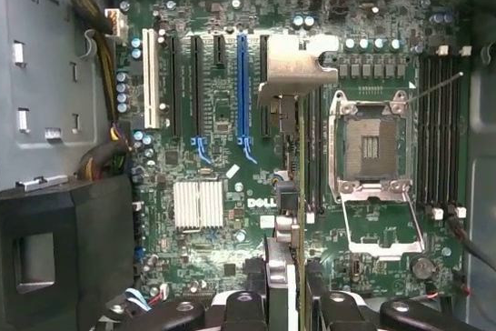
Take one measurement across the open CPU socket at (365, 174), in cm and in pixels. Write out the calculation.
Physical span ≈ 7.7 cm
Edge pixels: (328, 178), (411, 171)
Apparent span = √((411 - 328)² + (178 - 171)²) = 83 px
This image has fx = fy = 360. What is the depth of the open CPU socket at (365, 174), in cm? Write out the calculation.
Depth = focal length · physical span / apparent span = 360 · 7.7 / 83 = 33.4 cm
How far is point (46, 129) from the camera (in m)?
0.231
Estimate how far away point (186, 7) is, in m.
0.319
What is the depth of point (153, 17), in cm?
31.8
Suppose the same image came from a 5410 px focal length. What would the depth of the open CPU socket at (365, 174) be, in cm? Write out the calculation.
Depth = focal length · physical span / apparent span = 5410 · 7.7 / 83 = 501.9 cm
